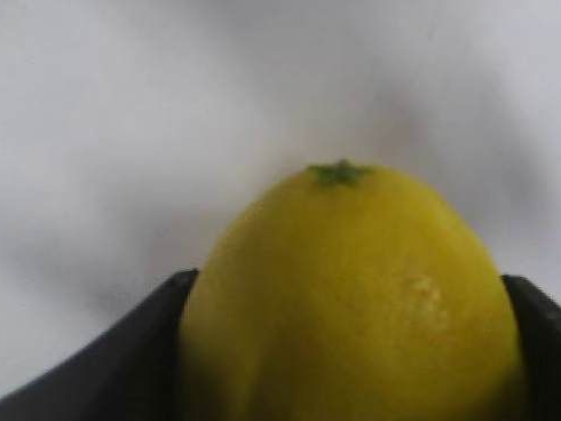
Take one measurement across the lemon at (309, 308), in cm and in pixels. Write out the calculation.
Physical size ≈ 5.7 cm
Edge pixels: (186, 308), (511, 308)
Apparent size = 511 - 186 = 325 px
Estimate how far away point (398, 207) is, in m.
0.10
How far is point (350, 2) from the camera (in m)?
0.13
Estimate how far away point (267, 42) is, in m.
0.13
